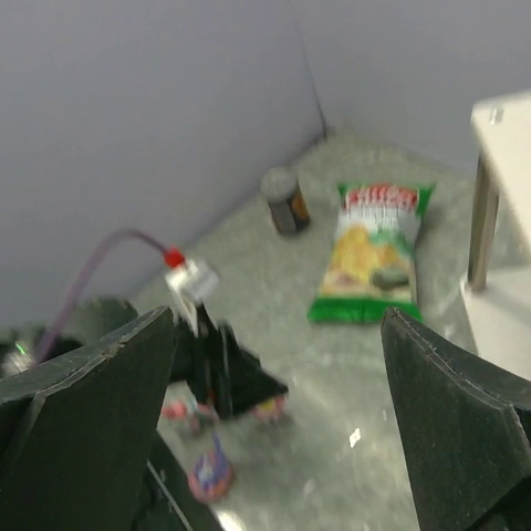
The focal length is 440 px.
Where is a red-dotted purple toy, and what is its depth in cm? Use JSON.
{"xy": [211, 476], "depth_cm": 58.1}
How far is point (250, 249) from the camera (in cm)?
86.6
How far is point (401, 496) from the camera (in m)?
0.538
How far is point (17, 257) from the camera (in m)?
0.710
